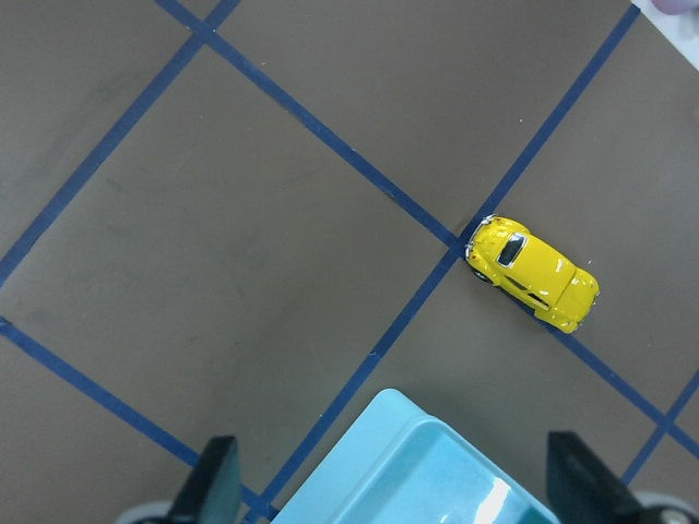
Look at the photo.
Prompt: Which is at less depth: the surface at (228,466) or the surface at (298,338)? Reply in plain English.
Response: When the surface at (228,466) and the surface at (298,338) are compared by distance to the camera, the closer is the surface at (228,466).

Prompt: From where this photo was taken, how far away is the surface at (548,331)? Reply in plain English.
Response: The distance between the lens and the surface at (548,331) is 16 inches.

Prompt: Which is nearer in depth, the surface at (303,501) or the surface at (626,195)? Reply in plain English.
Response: Checking the surface at (303,501) against the surface at (626,195), the one with less depth is the surface at (303,501).

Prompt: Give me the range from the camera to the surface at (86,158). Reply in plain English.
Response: The distance between the camera and the surface at (86,158) comes out to 13 inches.

